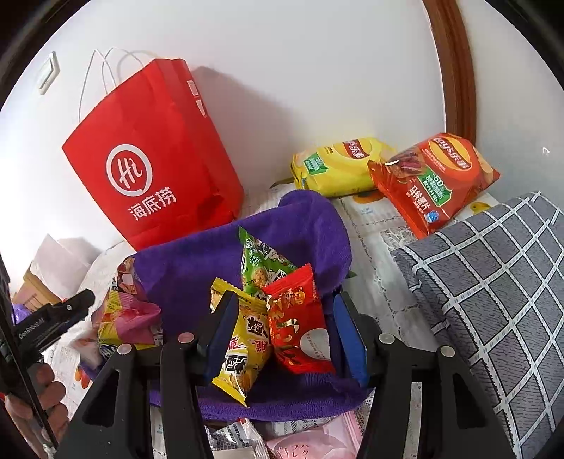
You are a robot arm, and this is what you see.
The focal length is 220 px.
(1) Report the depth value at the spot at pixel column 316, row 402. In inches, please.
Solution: Depth: 3.9 in.
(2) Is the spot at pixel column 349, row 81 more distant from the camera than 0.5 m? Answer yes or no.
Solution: No
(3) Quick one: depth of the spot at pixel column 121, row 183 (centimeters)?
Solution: I'd say 24.5 cm.
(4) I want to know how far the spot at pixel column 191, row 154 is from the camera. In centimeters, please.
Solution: The camera is 24.2 cm from the spot at pixel column 191, row 154.
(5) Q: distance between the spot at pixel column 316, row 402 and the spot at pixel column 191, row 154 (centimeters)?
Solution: Straight line: 28.3 cm.
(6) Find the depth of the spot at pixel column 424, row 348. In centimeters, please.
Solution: 12.5 cm or so.
